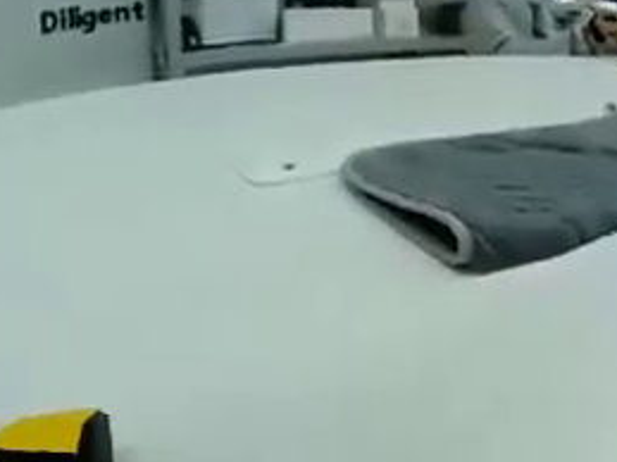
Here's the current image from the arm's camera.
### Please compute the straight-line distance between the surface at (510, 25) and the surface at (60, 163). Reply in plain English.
Looks like 140.8 cm.

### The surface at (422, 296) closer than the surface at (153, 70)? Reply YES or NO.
YES.

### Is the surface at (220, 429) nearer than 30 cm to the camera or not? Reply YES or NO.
YES.

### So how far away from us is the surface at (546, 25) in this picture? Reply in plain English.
That's 134.7 cm.

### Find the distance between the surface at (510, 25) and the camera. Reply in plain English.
Somewhere near 138.1 cm.

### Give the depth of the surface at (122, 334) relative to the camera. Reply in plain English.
Depth: 18.6 cm.

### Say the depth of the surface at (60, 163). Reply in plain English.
41.0 cm from the camera.

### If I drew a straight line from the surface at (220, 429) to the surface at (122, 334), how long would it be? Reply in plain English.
Close to 6.6 cm.

